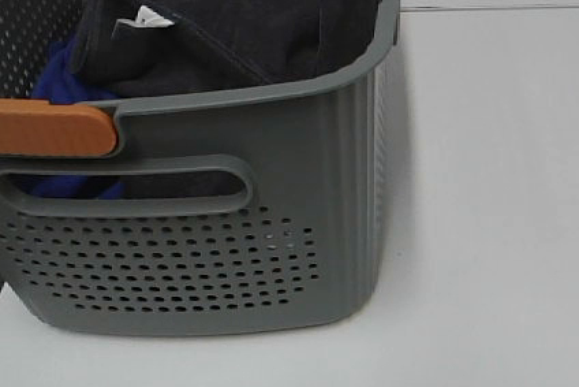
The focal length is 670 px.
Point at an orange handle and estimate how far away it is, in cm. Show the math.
Location: (25, 123)
Edge pixels: (24, 156), (26, 99)
Size in the image = sqrt((26 - 24)**2 + (156 - 99)**2) = 57 px
True size ~ 2.6 cm
Depth = focal length * true size / size in the image = 670 * 2.6 / 57 = 30.6 cm
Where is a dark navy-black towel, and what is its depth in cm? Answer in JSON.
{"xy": [235, 37], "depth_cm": 44.0}
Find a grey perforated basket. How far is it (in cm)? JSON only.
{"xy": [194, 235], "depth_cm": 35.5}
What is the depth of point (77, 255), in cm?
36.8
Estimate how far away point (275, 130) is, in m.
0.303
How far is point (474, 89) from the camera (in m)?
0.607
